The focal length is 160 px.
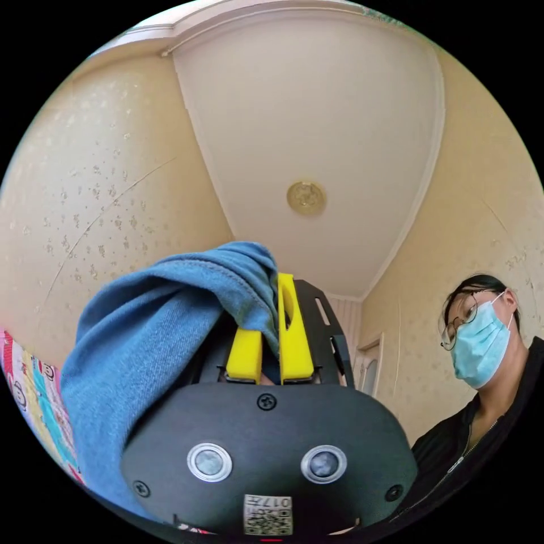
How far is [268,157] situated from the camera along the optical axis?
151.9 cm

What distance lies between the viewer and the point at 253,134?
1.301 metres

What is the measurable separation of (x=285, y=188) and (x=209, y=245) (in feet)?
4.152

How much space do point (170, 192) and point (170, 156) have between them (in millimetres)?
400

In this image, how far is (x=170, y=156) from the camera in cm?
113.1

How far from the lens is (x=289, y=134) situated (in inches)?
48.90

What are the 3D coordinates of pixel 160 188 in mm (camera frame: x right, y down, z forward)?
(-1121, -864, 1166)

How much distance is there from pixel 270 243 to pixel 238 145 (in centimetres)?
156.5

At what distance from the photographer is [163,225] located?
1.326 m

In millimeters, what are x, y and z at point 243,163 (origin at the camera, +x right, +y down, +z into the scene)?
(-380, -1374, 1622)

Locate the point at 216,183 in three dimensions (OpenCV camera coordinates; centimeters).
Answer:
(-81.5, -129.8, 191.3)

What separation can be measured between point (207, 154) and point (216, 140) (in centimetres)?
24.9

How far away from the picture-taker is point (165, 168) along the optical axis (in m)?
1.136

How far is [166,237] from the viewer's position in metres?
1.399

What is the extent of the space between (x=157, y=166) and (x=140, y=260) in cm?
91.6

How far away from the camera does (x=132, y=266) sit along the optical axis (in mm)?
1070

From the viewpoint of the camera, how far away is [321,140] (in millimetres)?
1227
